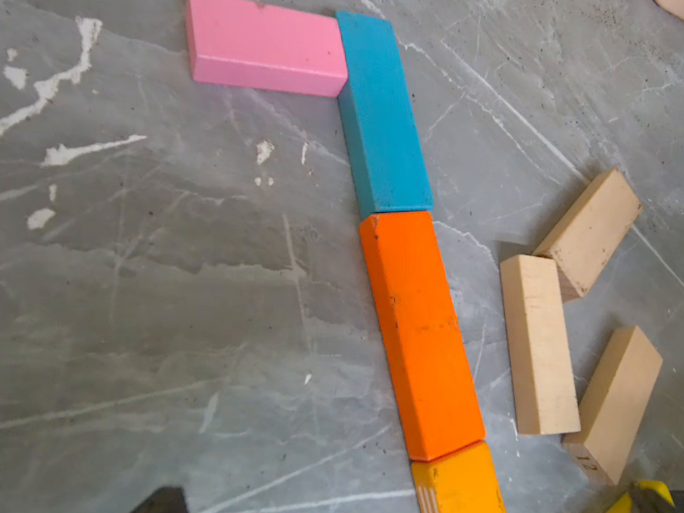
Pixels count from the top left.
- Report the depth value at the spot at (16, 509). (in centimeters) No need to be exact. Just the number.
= 13
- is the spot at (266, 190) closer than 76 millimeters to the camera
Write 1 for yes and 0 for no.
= 0
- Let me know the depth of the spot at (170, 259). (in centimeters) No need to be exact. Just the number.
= 16
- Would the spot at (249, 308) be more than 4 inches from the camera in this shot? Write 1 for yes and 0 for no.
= 1
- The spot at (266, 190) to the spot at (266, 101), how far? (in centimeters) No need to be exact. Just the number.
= 4
